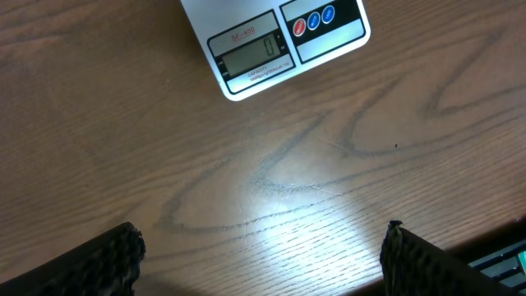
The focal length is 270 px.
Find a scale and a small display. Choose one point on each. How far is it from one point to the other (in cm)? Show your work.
Scale: pixel (269, 38), depth ≈ 24.5 cm
Small display: pixel (260, 52), depth ≈ 24.7 cm
Gap across the image ≈ 1.5 cm
Depth gap = 24.7 − 24.5 = 0.2 cm
Straight-line distance = √(gap across the image² + depth gap²) = √(1.5² + 0.2²) = 1.5 cm
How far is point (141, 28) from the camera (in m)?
0.260
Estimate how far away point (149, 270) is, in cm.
29.2
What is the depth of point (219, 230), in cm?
28.7
